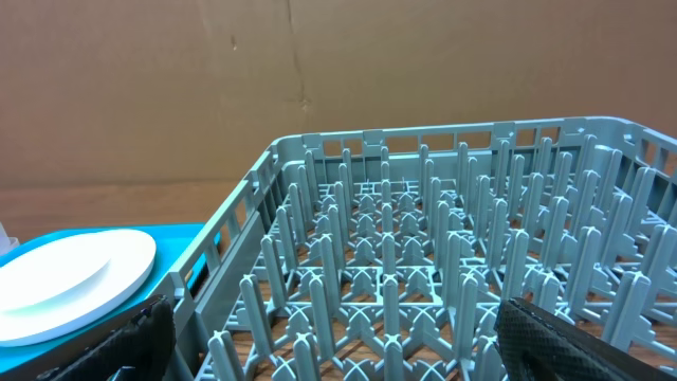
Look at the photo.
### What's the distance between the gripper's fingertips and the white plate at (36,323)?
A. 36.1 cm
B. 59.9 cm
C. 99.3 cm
A. 36.1 cm

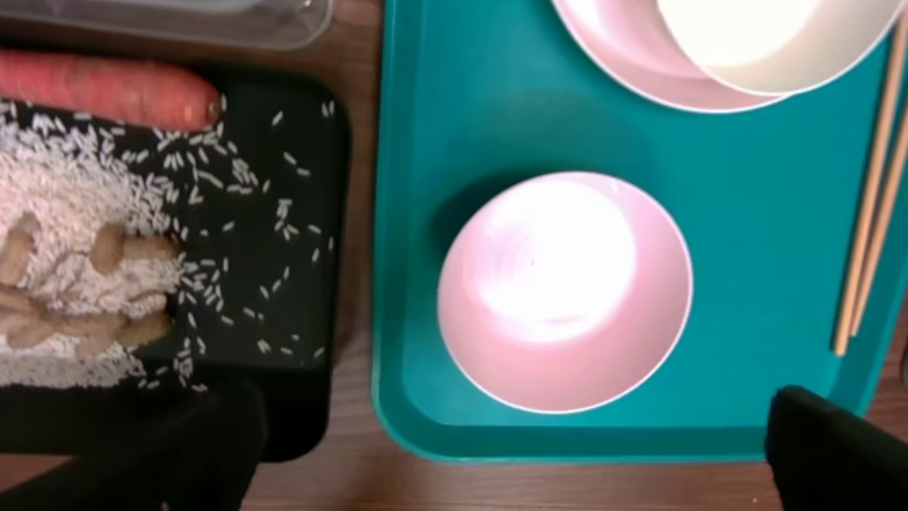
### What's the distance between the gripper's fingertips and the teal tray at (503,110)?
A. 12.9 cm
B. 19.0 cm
B. 19.0 cm

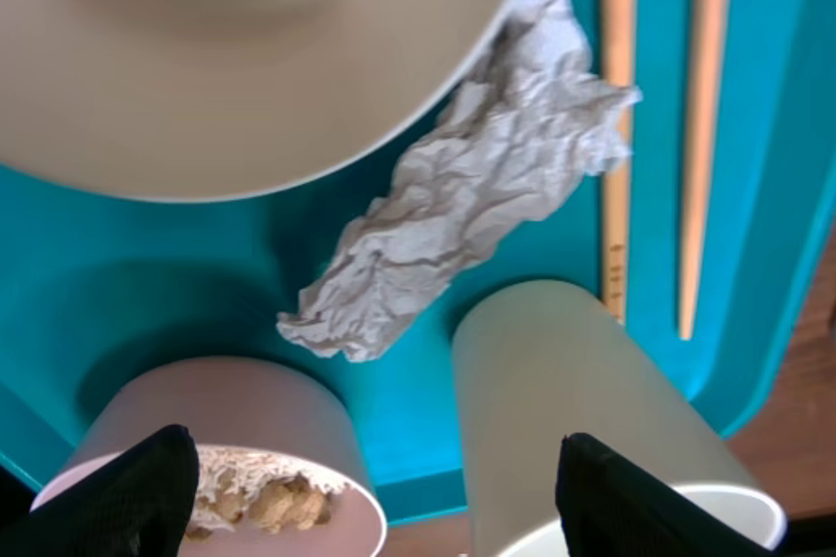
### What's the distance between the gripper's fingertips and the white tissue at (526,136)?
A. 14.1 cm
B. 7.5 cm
B. 7.5 cm

